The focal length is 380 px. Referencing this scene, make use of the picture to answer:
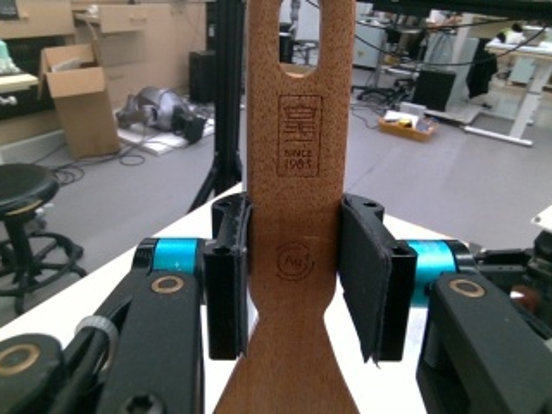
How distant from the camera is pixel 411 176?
2361 mm

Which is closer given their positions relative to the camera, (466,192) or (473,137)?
(466,192)

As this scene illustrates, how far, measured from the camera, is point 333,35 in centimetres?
8.6

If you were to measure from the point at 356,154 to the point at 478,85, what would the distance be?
1.975 m

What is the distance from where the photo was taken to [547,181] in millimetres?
2473

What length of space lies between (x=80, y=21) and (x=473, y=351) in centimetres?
291.2

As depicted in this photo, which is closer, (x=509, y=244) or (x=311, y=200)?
(x=311, y=200)

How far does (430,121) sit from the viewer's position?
3105 mm

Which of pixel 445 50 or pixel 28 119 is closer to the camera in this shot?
pixel 28 119

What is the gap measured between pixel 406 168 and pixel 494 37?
170.4 cm

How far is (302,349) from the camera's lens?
95 millimetres

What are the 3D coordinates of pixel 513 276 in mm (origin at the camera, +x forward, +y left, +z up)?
(408, -251, -74)

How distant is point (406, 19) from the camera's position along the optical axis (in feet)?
11.591

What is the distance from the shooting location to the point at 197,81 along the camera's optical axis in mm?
3104

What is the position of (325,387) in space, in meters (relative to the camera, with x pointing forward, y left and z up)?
(0.097, -0.013, -0.047)

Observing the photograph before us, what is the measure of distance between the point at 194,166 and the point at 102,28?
3.417 ft

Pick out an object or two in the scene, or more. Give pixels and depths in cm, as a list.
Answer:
- cardboard box (76,99): 197.2 cm

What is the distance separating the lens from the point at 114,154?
228.0 centimetres
